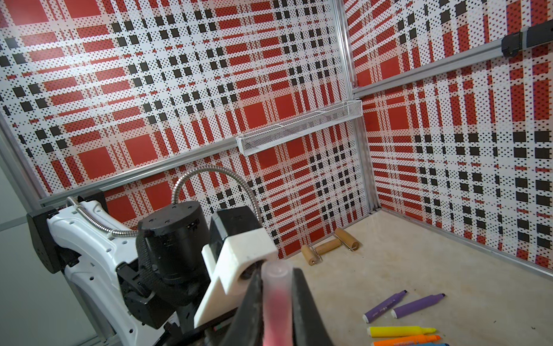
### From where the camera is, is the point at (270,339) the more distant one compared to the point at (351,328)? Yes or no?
No

